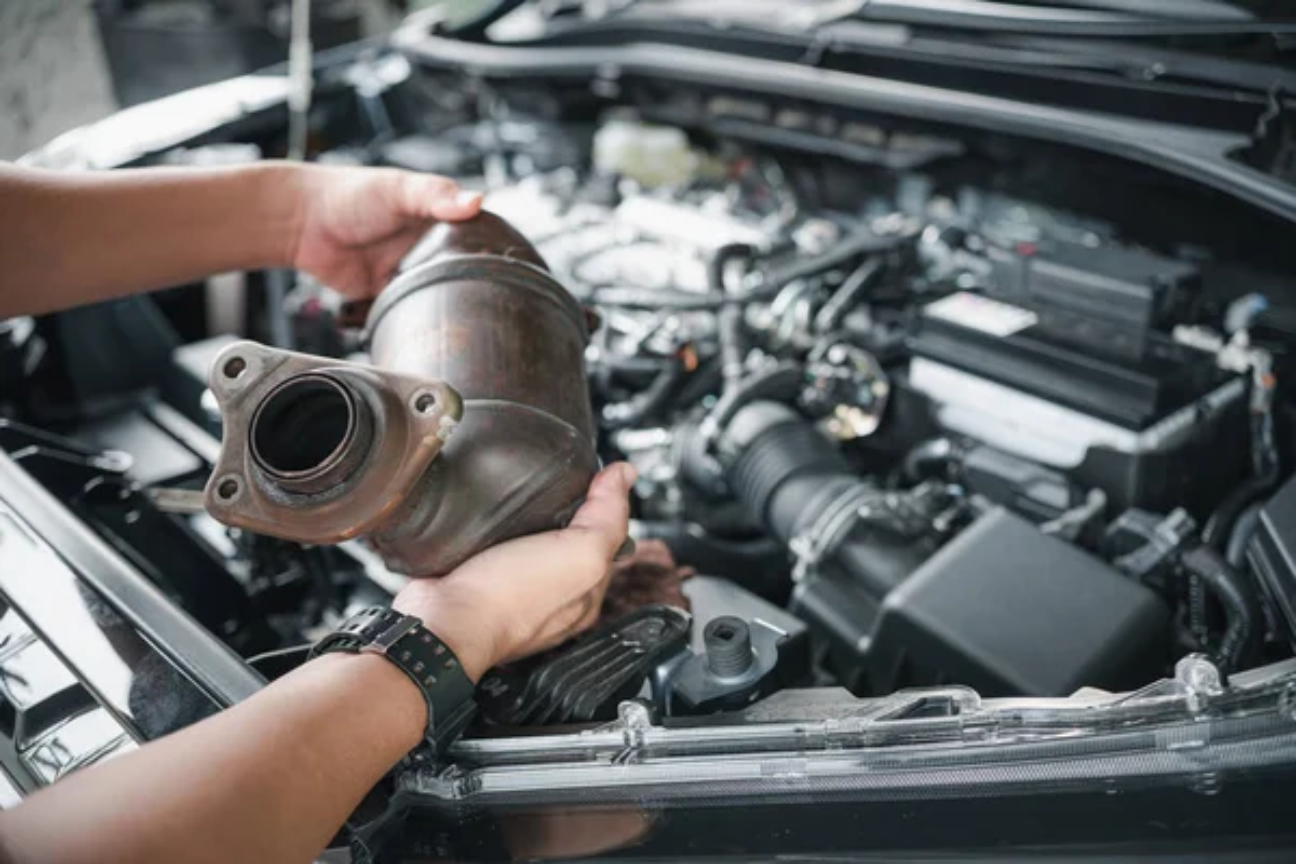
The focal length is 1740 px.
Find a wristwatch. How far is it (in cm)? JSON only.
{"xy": [413, 664], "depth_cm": 79.6}
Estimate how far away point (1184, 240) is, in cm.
128.1
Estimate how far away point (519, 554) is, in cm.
85.5
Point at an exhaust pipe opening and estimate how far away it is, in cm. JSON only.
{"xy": [309, 435], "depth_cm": 85.0}
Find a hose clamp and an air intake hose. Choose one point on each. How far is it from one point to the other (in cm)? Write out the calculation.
Hose clamp: at (830, 530), depth ≈ 104.9 cm
Air intake hose: at (819, 502), depth ≈ 107.4 cm
Gap in the image plane ≈ 1.6 cm
Depth gap = 107.4 − 104.9 = 2.5 cm
Total distance = √(gap in the image plane² + depth gap²) = √(1.6² + 2.5²) = 3.0 cm
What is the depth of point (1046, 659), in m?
0.927
